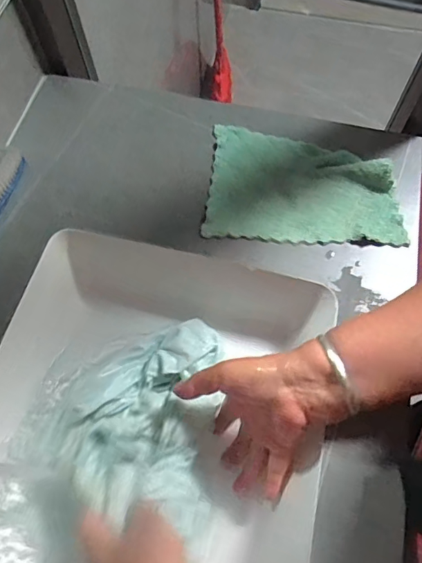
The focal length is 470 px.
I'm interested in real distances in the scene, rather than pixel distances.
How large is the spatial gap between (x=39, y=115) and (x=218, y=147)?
0.235m

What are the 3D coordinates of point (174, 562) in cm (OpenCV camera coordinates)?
(-3.0, 22.8, 40.7)

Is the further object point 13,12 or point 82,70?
point 82,70

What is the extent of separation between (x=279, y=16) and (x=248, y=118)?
1.218 m

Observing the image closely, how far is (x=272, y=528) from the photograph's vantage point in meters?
0.522

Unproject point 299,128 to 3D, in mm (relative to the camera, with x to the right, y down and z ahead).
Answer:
(113, -196, 585)

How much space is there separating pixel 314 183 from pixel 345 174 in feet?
0.125

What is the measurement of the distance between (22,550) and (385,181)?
56.8cm

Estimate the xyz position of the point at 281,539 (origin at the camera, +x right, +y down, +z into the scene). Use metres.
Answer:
(0.072, 0.264, 0.515)

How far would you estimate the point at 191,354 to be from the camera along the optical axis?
54.6 cm

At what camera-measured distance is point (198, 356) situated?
0.546 m

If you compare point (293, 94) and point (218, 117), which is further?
point (293, 94)

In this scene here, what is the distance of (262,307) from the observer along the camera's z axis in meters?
0.567

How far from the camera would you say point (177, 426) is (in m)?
0.503

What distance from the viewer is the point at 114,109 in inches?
23.35

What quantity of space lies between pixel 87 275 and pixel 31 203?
0.111 metres

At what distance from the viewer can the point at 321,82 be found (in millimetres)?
1443

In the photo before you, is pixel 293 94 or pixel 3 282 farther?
pixel 293 94

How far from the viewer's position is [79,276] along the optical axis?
0.590 meters

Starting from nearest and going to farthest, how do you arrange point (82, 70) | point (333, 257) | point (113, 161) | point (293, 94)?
point (333, 257) < point (113, 161) < point (82, 70) < point (293, 94)

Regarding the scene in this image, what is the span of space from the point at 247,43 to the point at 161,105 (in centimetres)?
105.8

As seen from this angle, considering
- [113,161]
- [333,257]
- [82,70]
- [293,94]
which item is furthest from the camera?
[293,94]

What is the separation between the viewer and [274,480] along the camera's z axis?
19.11 inches
